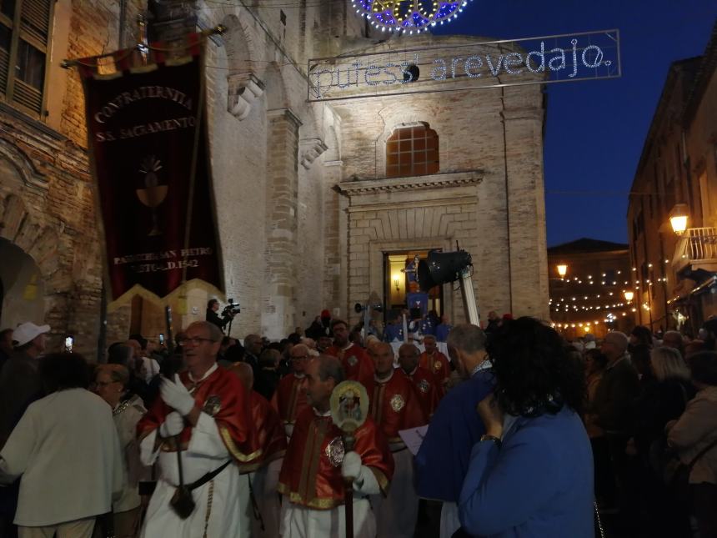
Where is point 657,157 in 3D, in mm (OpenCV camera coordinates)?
(13583, -5077, 26625)

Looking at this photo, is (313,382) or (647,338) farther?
(647,338)

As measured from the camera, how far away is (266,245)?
17.3m

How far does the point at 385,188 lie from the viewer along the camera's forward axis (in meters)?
20.8

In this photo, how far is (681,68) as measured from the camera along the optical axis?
20.0m

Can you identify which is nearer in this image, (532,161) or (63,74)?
(63,74)

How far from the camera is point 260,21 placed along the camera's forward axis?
54.0 ft

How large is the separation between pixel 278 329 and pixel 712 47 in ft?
44.3

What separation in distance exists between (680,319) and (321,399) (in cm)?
2065

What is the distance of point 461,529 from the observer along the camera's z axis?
251 centimetres

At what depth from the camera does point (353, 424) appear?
127 inches

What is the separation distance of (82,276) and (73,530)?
6472mm

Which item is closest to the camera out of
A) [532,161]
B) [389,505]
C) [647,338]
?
[389,505]

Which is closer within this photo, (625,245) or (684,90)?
(684,90)

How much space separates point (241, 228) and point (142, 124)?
10571 mm

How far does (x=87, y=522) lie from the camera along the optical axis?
12.1 feet

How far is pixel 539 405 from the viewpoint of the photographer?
2076 millimetres

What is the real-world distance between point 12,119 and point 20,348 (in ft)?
15.7

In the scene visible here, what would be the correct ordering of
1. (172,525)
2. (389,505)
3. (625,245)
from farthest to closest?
(625,245) → (389,505) → (172,525)

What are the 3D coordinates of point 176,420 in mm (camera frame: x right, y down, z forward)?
(-1014, 845, 3262)

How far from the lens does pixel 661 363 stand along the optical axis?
520cm

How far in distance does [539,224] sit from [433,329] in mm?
7308

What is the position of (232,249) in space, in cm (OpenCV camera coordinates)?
(-335, -51, 1552)
